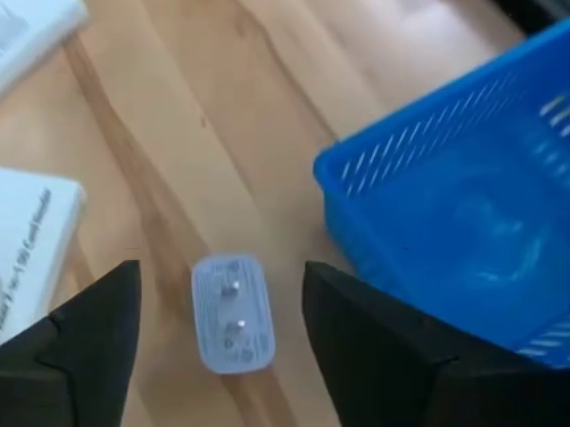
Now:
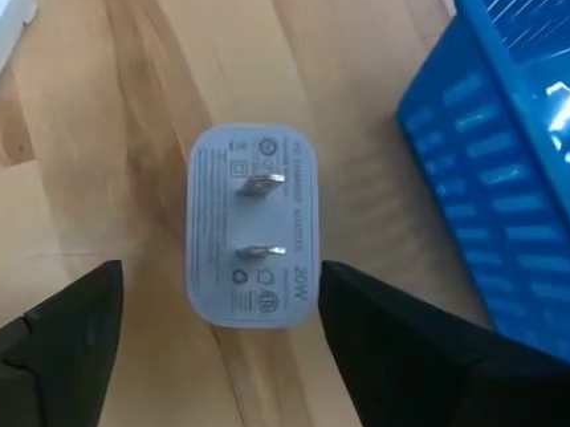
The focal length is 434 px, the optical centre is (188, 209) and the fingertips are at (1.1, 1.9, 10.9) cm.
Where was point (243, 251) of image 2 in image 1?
[229, 326]
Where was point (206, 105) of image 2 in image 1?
[202, 237]
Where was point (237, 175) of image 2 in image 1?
[219, 284]
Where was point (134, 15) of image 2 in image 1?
[148, 188]
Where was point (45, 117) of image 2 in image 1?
[101, 261]
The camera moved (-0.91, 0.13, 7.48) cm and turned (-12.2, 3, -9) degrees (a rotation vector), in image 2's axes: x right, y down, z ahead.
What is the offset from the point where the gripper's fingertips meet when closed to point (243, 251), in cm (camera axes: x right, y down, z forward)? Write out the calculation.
Match in image 1: (229, 326)
Lens distortion: small
Corrected for the turn = (229, 326) rotated by (12.2, -3, 9) degrees = (194, 234)
Disparity in x = 194 − 243 = -49 px
Pixels from centre = 194 − 188 = 6 px
Depth = (focal length × move right − pixels from centre × move ahead) / disparity = (434 × (-0.91) − 6 × 7.48) / (-49) = (-394.94 − 44.88) / (-49) = -439.82 / (-49) = 9.0 cm
Right of the camera = (x − centre x) × depth / focal length = (243 − 188) × 9.0 / 434 = 1.1 cm
Down from the camera = (y − centre y) × depth / focal length = (251 − 209) × 9.0 / 434 = 0.9 cm
Offset = (right, down, depth) − fingertips = (1.1, 0.9, 9.0) − (1.1, 1.9, 10.9) = (0.0, -1.0, -1.9) cm
Would closing now pinch that exact spot? maybe
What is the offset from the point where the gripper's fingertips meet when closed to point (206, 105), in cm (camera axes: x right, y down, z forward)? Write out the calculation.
Match in image 1: (202, 237)
Lens distortion: small
Corrected for the turn = (202, 237) rotated by (12.2, -3, 9) degrees = (182, 145)
Disparity in y = 145 − 105 = 40 px
Pixels from centre = 145 − 209 = -64 px
Depth = (focal length × move down − pixels from centre × move ahead) / disparity = (434 × 0.13 − (-64) × 7.48) / 40 = (56.42 − (-478.72)) / 40 = 535.14 / 40 = 13.4 cm
Right of the camera = (x − centre x) × depth / focal length = (206 − 188) × 13.4 / 434 = 0.6 cm
Down from the camera = (y − centre y) × depth / focal length = (105 − 209) × 13.4 / 434 = -3.2 cm
Offset = (right, down, depth) − fingertips = (0.6, -3.2, 13.4) − (1.1, 1.9, 10.9) = (-0.5, -5.1, 2.5) cm
Would closing now pinch that exact spot? no
